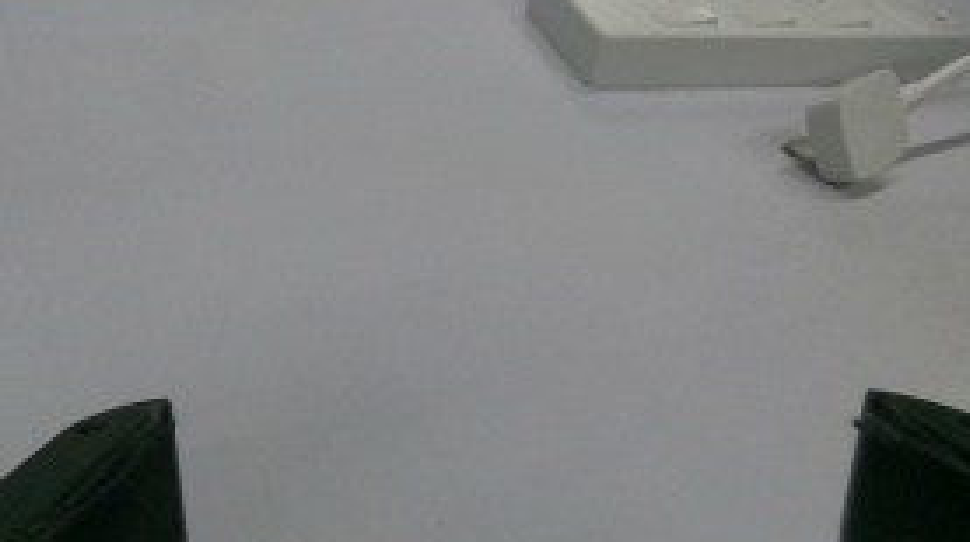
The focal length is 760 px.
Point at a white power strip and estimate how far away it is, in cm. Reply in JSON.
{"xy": [649, 26], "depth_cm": 34.2}
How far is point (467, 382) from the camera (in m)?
0.211
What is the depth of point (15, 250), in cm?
23.1
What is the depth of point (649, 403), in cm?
21.3
